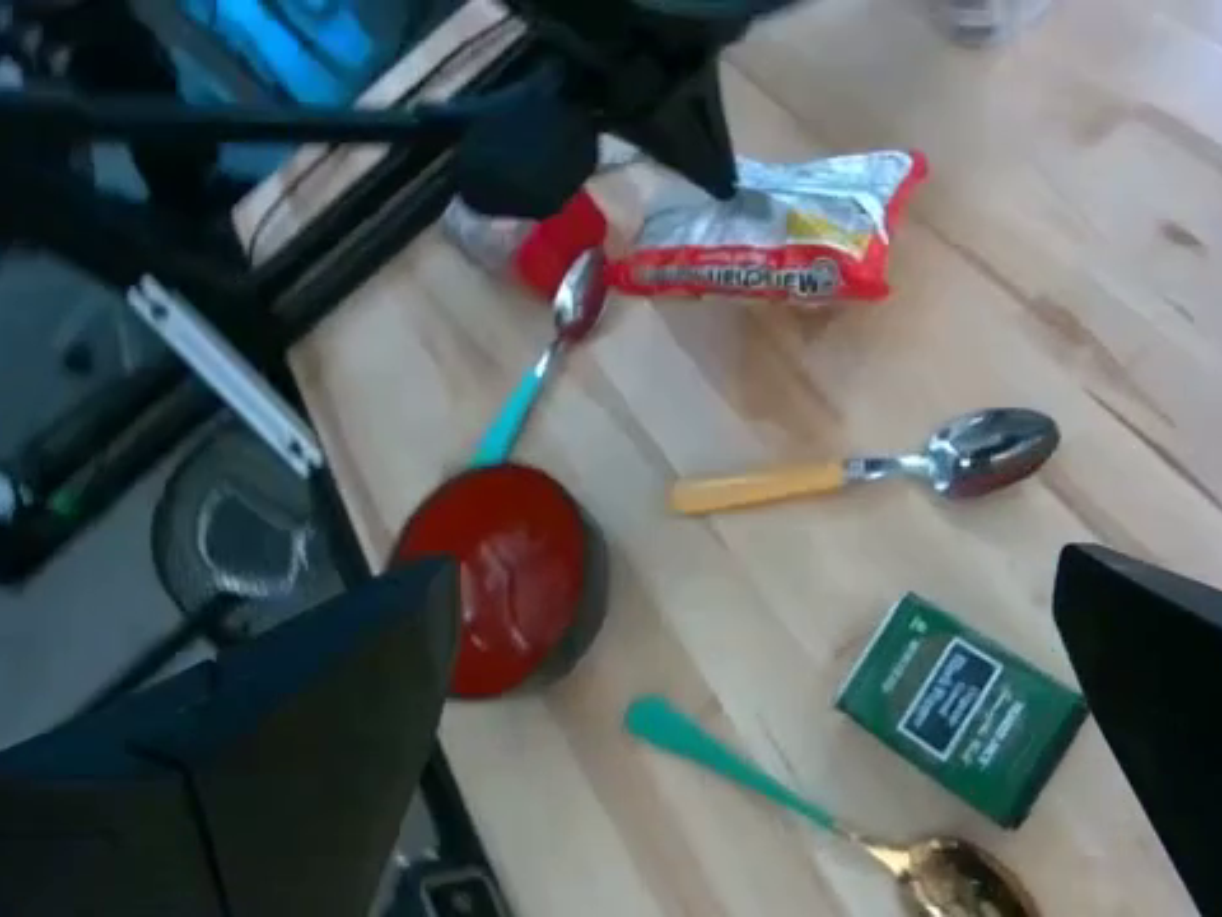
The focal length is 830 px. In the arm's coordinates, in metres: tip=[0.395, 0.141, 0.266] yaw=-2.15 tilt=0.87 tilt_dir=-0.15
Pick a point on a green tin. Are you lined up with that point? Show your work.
Green tin: at (961, 701)
Where the gripper would land if it went straight down: (1013, 732)
Error right in the picture ≈ -0.018 m
Error up in the picture ≈ 0.012 m
Picture right, in the arm's axes = (cos(yaw), sin(yaw)) = (cos(-2.15), sin(-2.15)) = (-0.547, -0.837)
Picture up, in the arm's axes = (-sin(yaw), cos(yaw)) = (0.837, -0.547)
Move = error right * picture right + error up * picture up = -0.018 * (-0.547, -0.837) + 0.012 * (0.837, -0.547) = (0.020, 0.009) m
New position = tip + move = (0.395, 0.141) + (0.020, 0.009) = (0.415, 0.150) m
Length of the move = sqrt(0.020^2 + 0.009^2) = 0.022 m
Lined up (within 0.02 m)? 0.022 >= 0.02, so no
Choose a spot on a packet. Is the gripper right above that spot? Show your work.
Packet: at (782, 233)
Where the gripper would land if it went straight down: (1013, 732)
Error right in the picture ≈ -0.068 m
Error up in the picture ≈ 0.222 m
Picture right, in the arm's axes = (cos(yaw), sin(yaw)) = (cos(-2.15), sin(-2.15)) = (-0.547, -0.837)
Picture up, in the arm's axes = (-sin(yaw), cos(yaw)) = (0.837, -0.547)
Move = error right * picture right + error up * picture up = -0.068 * (-0.547, -0.837) + 0.222 * (0.837, -0.547) = (0.223, -0.065) m
New position = tip + move = (0.395, 0.141) + (0.223, -0.065) = (0.618, 0.076) m
Length of the move = sqrt(0.223^2 + (-0.065)^2) = 0.232 m
Lined up (within 0.02 m)? 0.232 >= 0.02, so no
